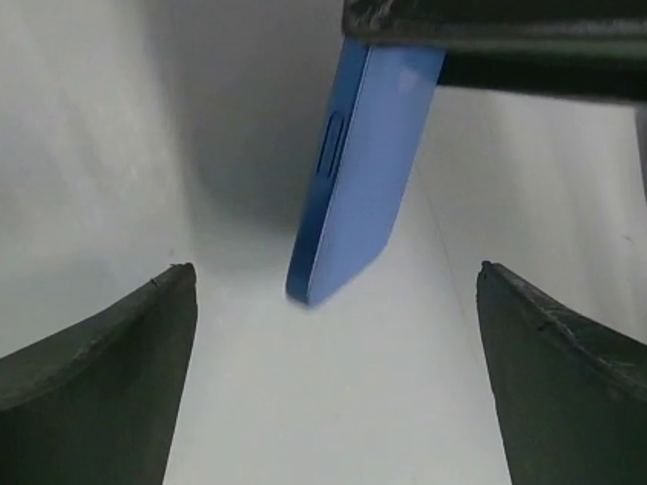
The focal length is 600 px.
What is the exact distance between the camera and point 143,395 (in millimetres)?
113

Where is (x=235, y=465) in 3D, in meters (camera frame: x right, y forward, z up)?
(-0.028, 0.198, -0.072)

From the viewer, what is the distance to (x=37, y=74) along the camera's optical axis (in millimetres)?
154

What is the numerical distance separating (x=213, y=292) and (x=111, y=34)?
8.1cm

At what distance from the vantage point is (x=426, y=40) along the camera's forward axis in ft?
0.41

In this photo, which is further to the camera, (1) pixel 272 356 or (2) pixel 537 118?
(2) pixel 537 118

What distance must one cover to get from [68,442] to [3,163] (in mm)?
95

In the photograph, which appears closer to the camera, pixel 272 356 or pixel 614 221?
pixel 272 356

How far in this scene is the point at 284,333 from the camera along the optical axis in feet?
0.68

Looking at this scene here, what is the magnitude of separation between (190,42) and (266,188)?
0.05m

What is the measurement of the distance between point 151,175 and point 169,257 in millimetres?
25

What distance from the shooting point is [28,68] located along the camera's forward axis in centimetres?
15.3

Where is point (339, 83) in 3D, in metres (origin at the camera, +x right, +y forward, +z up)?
(0.004, 0.146, 0.039)

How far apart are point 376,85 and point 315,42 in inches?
2.53

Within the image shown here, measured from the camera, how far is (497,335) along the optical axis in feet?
0.43

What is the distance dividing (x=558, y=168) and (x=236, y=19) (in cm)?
19.0

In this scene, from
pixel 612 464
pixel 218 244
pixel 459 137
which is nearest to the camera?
pixel 612 464

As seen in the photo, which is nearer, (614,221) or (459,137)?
(459,137)

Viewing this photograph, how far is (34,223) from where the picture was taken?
15.7cm

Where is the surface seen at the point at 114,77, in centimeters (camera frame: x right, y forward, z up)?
(-5.8, 16.6, 4.6)

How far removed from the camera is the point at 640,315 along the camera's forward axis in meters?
0.36

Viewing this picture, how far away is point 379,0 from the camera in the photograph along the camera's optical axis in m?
0.13

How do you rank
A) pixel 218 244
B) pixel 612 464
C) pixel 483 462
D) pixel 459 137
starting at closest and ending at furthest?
pixel 612 464 → pixel 218 244 → pixel 459 137 → pixel 483 462
